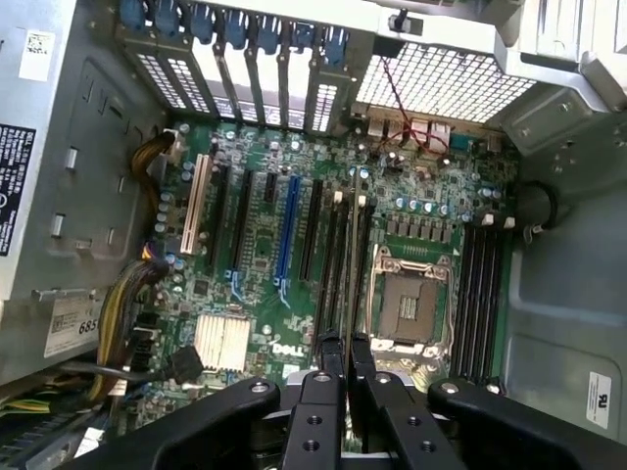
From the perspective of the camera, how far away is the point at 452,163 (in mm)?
357

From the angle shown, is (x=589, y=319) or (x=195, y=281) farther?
(x=195, y=281)

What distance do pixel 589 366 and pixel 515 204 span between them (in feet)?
0.521

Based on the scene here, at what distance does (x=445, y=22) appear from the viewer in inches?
8.11

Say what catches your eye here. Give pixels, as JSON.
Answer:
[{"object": "ram", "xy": [350, 295]}]

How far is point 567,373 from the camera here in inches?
10.43

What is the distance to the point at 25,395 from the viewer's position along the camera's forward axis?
0.835ft

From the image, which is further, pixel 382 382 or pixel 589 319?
pixel 589 319

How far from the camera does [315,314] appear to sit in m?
0.334

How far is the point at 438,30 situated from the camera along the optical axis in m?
0.206

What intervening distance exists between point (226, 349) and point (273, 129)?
0.196 m

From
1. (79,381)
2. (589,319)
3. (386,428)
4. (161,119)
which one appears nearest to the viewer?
(386,428)

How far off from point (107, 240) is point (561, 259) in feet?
1.102

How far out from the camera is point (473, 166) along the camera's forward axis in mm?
358

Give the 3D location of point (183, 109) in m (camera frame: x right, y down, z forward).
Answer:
(-0.112, -0.113, 0.333)

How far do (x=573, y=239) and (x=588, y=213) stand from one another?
2.2 centimetres

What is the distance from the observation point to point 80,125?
0.714 ft

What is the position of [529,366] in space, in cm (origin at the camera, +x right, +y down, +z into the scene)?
(17.4, 10.3, 30.7)
